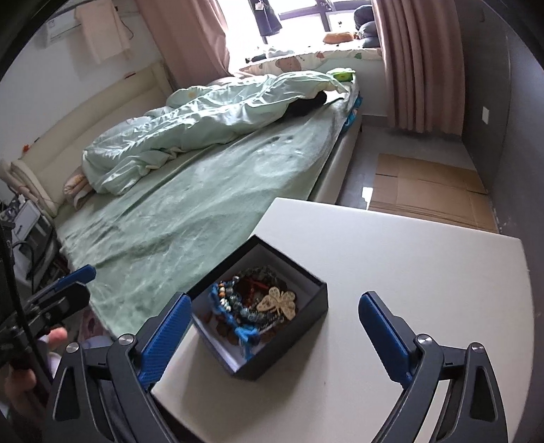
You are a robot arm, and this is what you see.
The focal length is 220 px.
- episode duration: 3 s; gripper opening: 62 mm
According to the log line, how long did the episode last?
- The episode lasted 3 s.
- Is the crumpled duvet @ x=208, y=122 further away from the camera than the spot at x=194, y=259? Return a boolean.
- true
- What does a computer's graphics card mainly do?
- It mainly produces the images that are shown on the screen.
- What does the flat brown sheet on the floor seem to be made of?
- It seems to be made of cardboard.
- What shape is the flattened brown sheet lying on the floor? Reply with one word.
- Rectangular
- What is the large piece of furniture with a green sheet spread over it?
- A bed
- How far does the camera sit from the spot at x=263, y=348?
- The distance between the lens and the spot at x=263, y=348 is 145 mm.
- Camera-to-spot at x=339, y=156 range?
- The spot at x=339, y=156 lies at roughly 796 mm from the camera.
